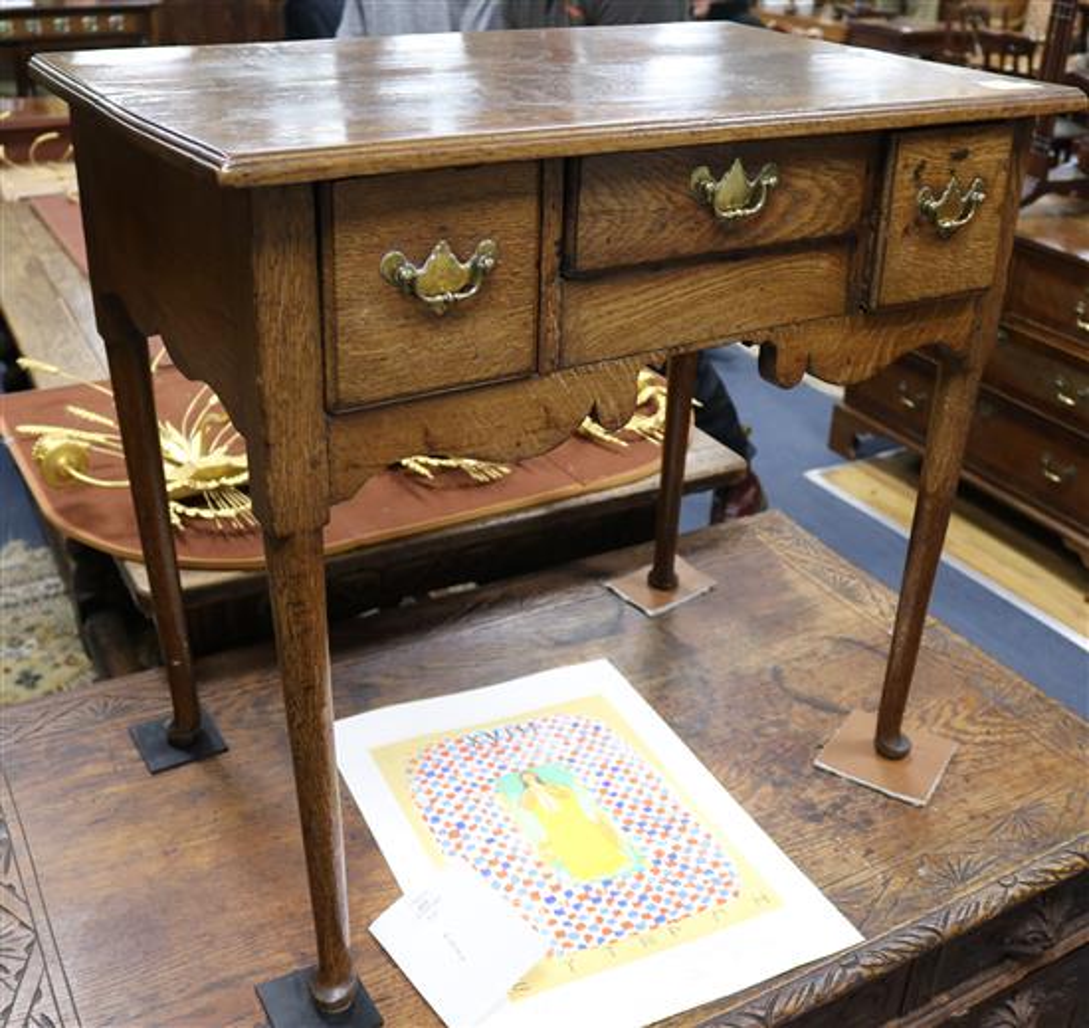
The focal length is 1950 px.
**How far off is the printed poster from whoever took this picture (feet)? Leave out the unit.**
6.2

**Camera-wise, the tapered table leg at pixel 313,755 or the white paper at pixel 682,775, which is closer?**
tapered table leg

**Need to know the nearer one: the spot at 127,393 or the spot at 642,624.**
spot at 127,393

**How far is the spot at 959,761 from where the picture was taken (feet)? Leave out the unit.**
6.6

